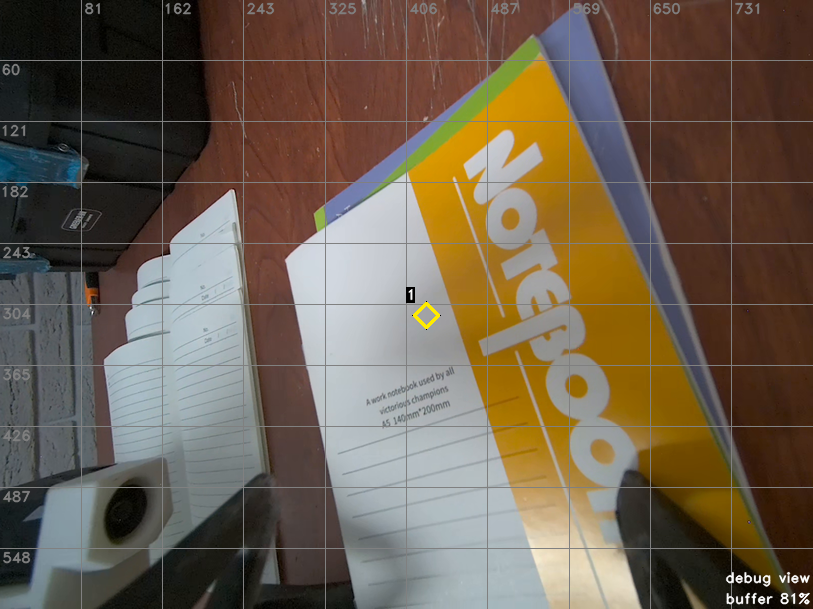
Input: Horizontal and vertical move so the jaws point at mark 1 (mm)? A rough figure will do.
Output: 11 millimetres left and 19 millimetres up
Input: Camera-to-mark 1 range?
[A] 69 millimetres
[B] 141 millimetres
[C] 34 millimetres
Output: B
